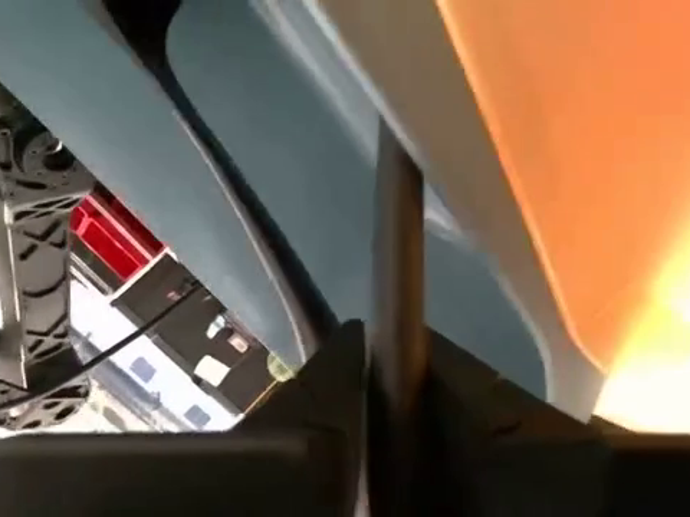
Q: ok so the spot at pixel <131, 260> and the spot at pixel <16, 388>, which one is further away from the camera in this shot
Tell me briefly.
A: The spot at pixel <131, 260> is the more distant one.
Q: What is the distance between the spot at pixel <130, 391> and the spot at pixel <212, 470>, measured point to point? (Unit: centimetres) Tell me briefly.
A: I get 460.3 cm.
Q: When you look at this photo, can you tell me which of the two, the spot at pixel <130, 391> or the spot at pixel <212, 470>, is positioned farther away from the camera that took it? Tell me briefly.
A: That would be the spot at pixel <130, 391>.
